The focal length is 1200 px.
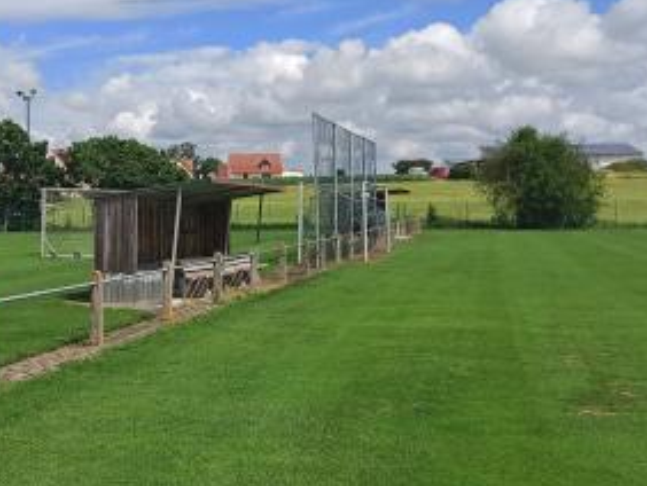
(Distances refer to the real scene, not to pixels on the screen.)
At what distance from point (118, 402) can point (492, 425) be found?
3388 millimetres

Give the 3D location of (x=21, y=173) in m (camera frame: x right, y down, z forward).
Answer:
(-18.06, -4.17, 70.60)

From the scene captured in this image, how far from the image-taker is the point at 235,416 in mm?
10236

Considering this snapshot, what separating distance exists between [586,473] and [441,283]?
18017mm

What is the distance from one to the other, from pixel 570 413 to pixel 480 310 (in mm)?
9284

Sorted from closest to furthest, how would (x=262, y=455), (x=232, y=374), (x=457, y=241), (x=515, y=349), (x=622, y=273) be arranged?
(x=262, y=455) < (x=232, y=374) < (x=515, y=349) < (x=622, y=273) < (x=457, y=241)

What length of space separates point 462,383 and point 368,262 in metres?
23.6

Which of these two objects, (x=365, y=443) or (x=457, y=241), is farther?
(x=457, y=241)

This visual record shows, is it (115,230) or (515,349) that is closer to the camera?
(515,349)

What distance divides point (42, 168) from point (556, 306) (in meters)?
54.7

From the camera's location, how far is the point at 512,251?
42859 mm

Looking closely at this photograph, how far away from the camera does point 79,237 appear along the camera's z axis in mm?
47668

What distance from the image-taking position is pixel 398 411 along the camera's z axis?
10576mm

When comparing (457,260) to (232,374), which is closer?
(232,374)

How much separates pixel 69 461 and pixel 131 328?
9.54 m

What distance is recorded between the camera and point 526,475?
8.23m

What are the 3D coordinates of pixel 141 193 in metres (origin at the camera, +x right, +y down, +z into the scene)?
(-3.46, -0.93, 22.59)

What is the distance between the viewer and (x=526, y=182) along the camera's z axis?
7431 centimetres

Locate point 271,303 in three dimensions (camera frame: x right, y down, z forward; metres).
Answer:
(-0.93, 1.08, 21.43)

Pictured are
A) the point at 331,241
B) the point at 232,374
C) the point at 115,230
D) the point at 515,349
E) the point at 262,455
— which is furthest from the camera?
the point at 331,241

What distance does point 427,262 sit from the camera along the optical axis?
3512 centimetres

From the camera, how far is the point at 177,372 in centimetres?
1282

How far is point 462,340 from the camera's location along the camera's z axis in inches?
623
